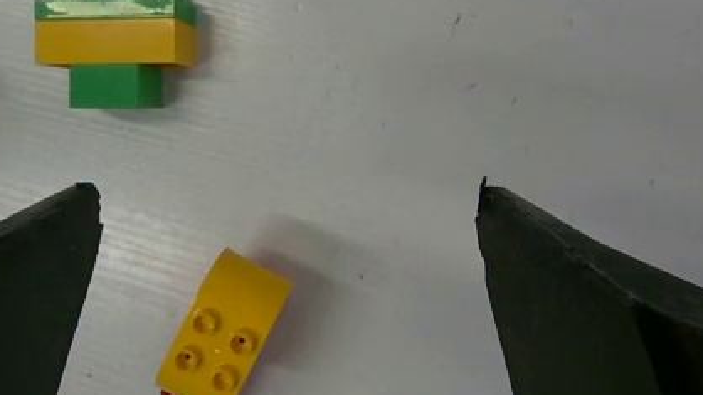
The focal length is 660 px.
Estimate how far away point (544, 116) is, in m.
0.294
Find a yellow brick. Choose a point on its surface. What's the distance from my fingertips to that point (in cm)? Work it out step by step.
Where the fingertips would meet: at (286, 201), depth ≈ 14.9 cm
Yellow brick: at (224, 347), depth ≈ 25.2 cm
Ahead = object depth − fingertip depth = 25.2 − 14.9 = 10.3 cm
Right of the fingertips ≈ -2.7 cm
Down from the fingertips ≈ 6.9 cm
Distance = √(ahead² + right² + down²) = √(10.3² + (-2.7)² + 6.9²) = 12.7 cm
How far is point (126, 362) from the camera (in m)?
0.316
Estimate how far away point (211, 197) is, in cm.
31.1
